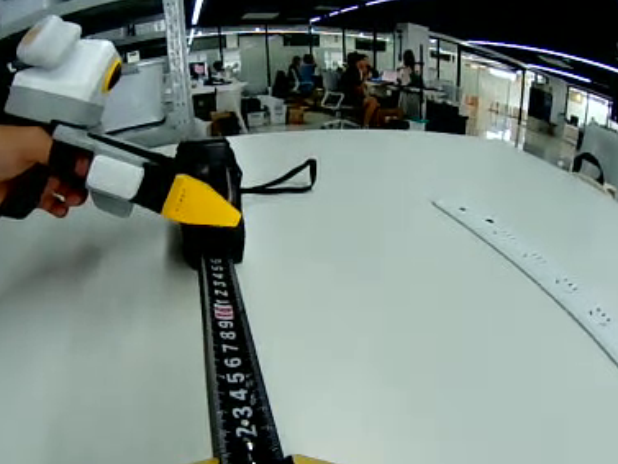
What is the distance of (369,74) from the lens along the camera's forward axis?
473.1cm

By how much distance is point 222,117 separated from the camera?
3.994m

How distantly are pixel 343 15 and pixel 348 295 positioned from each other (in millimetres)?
6687

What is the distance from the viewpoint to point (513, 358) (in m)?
0.167

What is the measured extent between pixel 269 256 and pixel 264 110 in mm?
4627

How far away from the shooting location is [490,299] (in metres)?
0.217

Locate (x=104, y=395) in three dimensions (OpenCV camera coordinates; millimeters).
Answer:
(-100, 78, 133)

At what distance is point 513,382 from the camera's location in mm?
151

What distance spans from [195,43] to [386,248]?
20.870 ft

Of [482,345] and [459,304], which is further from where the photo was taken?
[459,304]

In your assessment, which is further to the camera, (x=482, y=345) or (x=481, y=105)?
(x=481, y=105)

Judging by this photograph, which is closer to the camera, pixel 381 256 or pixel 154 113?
pixel 381 256

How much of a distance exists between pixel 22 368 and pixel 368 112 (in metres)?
4.534

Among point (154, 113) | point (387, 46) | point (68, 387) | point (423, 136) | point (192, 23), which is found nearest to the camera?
point (68, 387)

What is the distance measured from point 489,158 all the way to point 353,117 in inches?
162.87

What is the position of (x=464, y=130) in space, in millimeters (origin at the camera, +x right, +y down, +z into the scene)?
(2355, -1593, 4709)

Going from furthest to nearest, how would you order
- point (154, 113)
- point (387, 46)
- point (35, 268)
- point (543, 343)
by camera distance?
1. point (387, 46)
2. point (154, 113)
3. point (35, 268)
4. point (543, 343)

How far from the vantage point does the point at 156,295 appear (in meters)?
0.209

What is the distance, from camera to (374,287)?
0.224 m

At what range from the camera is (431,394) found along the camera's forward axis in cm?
14.7

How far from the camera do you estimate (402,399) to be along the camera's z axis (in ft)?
0.474

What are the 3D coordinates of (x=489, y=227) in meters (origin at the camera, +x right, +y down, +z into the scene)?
(0.187, -0.012, 0.324)

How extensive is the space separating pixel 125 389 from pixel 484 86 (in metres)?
6.648
